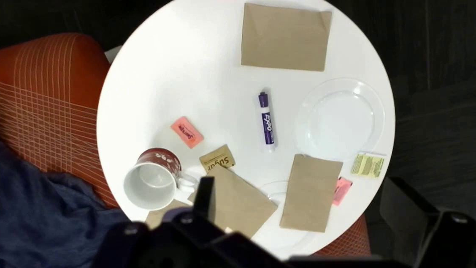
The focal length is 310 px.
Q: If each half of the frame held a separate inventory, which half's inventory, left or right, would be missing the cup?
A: right
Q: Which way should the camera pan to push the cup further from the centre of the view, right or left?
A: right
